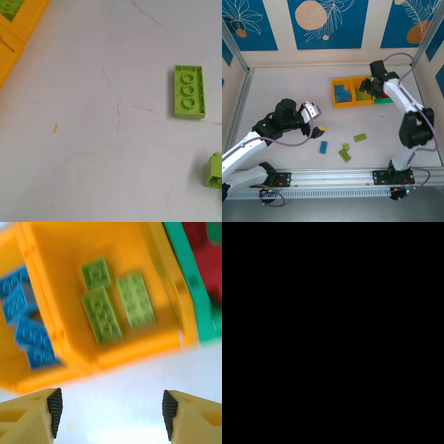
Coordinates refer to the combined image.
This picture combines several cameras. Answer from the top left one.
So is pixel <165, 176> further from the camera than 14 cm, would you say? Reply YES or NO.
YES
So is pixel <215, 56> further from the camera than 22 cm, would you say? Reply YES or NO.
YES
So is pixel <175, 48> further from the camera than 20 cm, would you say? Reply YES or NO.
YES
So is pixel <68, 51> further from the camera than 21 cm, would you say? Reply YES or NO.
YES
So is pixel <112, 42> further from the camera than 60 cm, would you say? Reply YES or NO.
NO
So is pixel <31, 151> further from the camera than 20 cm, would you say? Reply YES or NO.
YES
